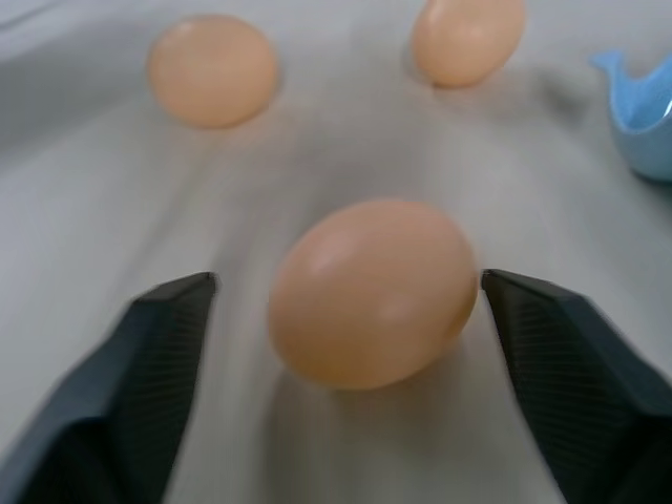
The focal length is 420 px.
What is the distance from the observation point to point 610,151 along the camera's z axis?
0.460ft

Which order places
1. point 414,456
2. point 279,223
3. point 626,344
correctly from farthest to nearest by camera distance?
point 279,223
point 414,456
point 626,344

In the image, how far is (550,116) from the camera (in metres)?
0.155

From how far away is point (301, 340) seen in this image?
82 millimetres

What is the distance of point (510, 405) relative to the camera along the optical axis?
8.6 centimetres

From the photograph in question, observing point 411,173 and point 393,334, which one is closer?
point 393,334

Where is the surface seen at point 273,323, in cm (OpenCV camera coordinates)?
(-1.2, 1.6, 8.7)

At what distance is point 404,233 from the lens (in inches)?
3.26

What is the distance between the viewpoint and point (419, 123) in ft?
0.524

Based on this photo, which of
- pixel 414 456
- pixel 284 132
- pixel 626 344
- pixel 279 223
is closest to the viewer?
pixel 626 344

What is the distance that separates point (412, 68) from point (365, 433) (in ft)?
0.508

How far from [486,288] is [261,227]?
0.069 m

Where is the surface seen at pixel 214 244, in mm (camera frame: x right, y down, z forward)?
(-35, -1, 128)

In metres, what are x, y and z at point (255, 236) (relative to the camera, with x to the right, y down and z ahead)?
(-0.023, -0.004, 0.129)

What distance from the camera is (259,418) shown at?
93 millimetres

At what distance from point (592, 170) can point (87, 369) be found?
15.0 centimetres

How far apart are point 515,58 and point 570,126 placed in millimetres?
51

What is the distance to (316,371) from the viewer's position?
0.083 meters

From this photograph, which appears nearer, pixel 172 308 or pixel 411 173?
pixel 172 308

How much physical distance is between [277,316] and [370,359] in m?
0.021

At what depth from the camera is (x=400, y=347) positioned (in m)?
0.081

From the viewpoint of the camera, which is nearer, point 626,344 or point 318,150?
point 626,344

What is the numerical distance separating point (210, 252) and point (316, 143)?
60 millimetres
